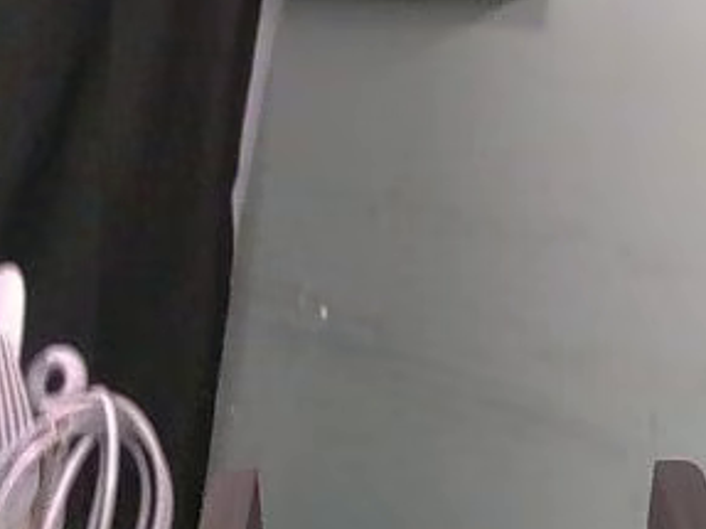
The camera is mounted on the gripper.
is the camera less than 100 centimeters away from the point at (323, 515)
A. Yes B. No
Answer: A.
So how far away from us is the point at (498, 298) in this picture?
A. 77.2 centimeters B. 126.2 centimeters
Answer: A.
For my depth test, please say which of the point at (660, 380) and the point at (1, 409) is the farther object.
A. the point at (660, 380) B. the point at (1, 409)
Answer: A.
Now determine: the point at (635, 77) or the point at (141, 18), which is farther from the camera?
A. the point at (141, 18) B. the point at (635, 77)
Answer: A.
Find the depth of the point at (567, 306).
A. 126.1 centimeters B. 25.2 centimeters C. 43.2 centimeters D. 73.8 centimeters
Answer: D.
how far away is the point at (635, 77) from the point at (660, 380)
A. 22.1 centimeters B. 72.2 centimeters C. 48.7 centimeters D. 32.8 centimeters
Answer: A.
